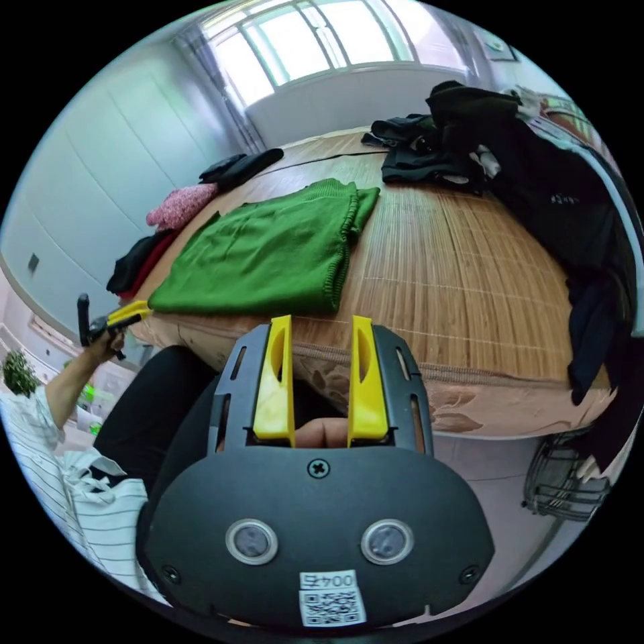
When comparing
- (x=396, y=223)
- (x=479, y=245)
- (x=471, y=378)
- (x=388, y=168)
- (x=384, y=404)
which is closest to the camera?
(x=384, y=404)

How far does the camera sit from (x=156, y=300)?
0.403 metres

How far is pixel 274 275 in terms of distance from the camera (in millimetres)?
298

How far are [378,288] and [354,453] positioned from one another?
227mm

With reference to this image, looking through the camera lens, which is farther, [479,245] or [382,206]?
[382,206]

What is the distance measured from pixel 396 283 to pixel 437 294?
0.057 meters

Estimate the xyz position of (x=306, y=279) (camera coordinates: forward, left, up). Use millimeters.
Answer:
(259, 25, 69)

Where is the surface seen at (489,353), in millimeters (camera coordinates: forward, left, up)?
(164, -189, -28)

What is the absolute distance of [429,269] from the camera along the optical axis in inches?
9.39

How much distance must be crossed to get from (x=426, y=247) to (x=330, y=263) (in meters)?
0.160

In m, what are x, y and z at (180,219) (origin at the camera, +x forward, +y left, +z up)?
(0.740, 0.784, 0.591)

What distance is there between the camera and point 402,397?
0.232ft

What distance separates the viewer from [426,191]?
33.9cm

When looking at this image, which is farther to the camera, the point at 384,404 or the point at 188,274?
the point at 188,274

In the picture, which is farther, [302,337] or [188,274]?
[188,274]

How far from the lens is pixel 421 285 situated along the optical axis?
0.230m

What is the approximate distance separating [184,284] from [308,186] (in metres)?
0.424

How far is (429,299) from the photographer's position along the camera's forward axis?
0.218 m

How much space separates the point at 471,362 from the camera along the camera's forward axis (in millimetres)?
168

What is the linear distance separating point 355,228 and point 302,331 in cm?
20.0

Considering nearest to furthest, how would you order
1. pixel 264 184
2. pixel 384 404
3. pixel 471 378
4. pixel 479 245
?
pixel 384 404, pixel 471 378, pixel 479 245, pixel 264 184

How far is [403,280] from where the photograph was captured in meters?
0.241

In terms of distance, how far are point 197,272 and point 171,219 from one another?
73.5 cm
